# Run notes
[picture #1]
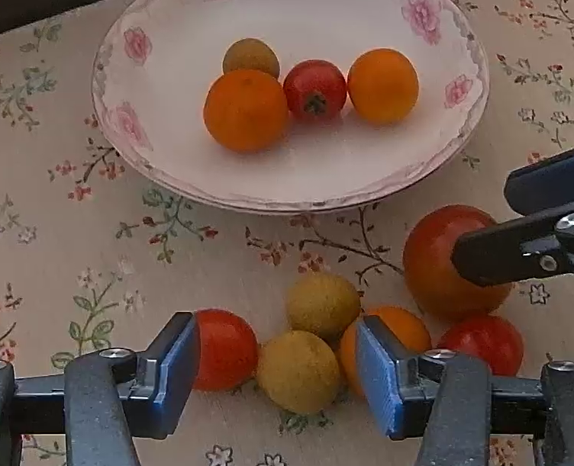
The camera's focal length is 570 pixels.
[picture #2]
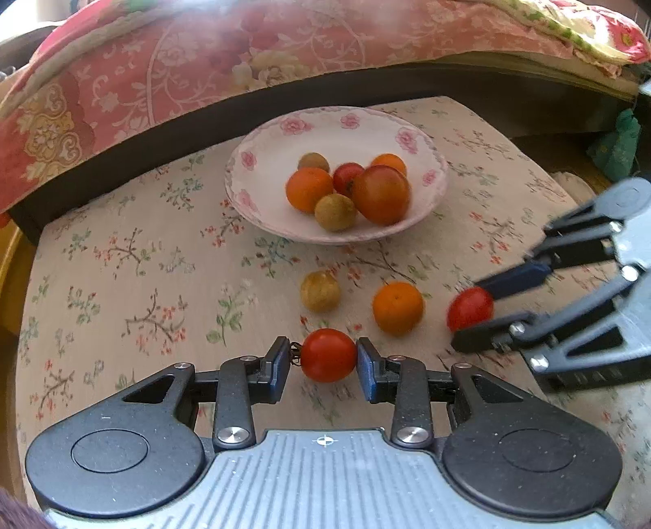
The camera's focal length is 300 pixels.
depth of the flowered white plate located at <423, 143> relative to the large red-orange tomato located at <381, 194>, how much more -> My estimate is 5.2 cm.
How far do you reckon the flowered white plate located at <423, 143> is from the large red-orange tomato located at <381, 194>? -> 9.8 cm or so.
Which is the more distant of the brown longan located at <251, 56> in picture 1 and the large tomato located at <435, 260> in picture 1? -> The brown longan is the farther one.
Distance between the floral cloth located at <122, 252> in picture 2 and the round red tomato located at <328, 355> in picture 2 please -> They're about 21.1 cm apart.
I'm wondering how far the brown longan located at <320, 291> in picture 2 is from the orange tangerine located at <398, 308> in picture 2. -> Approximately 4.7 cm.
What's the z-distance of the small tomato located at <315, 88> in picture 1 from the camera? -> The camera is 24.0 cm from the small tomato located at <315, 88> in picture 1.
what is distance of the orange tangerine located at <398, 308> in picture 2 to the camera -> It's roughly 16.9 cm from the lens.
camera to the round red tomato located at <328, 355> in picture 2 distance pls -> 13.8 cm or so.
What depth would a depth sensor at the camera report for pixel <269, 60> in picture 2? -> Its depth is about 26.1 cm.
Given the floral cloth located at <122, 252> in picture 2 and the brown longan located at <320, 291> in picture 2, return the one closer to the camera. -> The brown longan is the nearer one.
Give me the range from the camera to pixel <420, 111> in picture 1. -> Close to 25.5 cm.
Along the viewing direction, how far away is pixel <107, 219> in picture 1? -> Estimated at 23.9 cm.
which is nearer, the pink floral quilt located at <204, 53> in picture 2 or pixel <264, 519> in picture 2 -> Closer: pixel <264, 519> in picture 2
